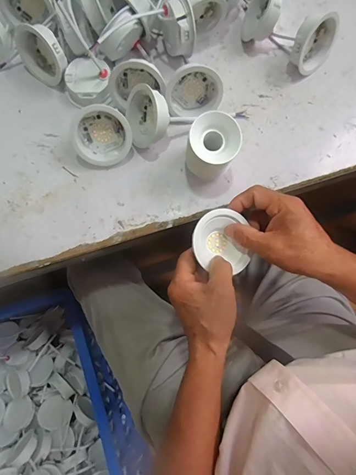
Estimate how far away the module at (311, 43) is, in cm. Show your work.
Edges: (328, 12), (304, 76)
True size ≈ 8.8 cm
Size in the image = √((328 − 304)² + (76 − 12)²) = 68 px
Focal length ≈ 320 px
Depth = focal length × true size / size in the image = 320 × 8.8 / 68 = 41.4 cm
